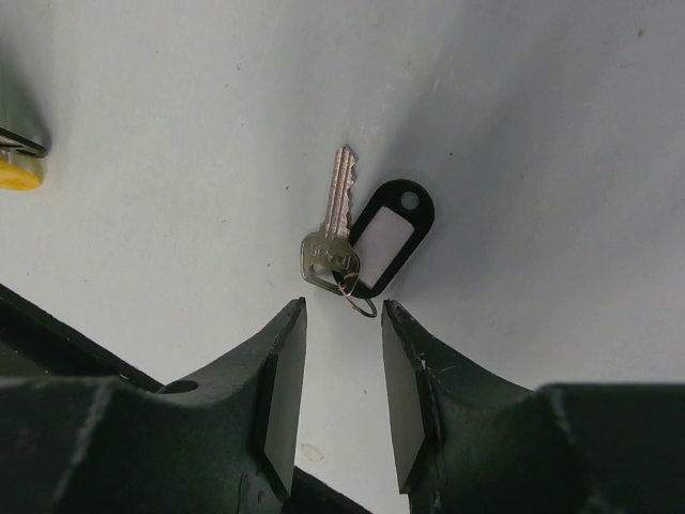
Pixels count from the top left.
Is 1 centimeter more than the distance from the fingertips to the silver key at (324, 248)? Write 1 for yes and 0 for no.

0

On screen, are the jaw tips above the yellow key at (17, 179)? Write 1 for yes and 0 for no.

0

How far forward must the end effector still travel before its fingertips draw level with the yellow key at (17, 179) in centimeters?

6.4

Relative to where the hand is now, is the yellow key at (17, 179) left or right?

left

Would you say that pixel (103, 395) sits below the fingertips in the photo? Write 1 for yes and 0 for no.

1

